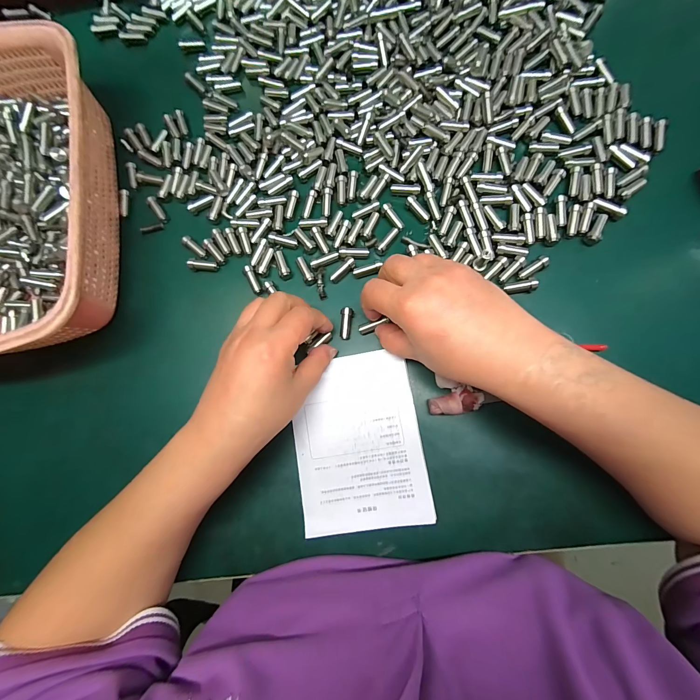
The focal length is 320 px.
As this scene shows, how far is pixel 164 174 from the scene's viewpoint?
327 millimetres

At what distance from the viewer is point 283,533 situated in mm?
262

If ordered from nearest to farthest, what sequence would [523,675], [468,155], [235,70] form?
[523,675] → [468,155] → [235,70]

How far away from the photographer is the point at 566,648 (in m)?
0.176

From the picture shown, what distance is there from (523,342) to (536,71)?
29.4 centimetres

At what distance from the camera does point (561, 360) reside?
186 millimetres

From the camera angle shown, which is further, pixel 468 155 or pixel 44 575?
pixel 468 155

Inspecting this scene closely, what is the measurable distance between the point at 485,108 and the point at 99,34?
435 mm

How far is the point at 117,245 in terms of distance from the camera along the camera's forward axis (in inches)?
12.23

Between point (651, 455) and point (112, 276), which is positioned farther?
point (112, 276)

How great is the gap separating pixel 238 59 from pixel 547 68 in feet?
1.009

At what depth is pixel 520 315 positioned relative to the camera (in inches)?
7.95

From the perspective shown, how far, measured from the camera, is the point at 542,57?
0.311 meters

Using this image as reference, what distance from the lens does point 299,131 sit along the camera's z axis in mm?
313

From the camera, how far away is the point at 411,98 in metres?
0.314

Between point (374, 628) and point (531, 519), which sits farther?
point (531, 519)

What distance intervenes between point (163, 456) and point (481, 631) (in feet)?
0.749

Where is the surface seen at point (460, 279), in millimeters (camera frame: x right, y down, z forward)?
(70, -45, 207)

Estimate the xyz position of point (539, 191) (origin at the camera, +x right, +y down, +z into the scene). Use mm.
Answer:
(169, -141, 288)

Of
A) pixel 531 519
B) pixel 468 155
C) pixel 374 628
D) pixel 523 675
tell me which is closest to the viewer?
pixel 523 675

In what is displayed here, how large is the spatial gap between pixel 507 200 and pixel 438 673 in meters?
0.344

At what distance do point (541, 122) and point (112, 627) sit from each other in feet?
1.710

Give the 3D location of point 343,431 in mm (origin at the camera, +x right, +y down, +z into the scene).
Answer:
(-5, 68, 271)
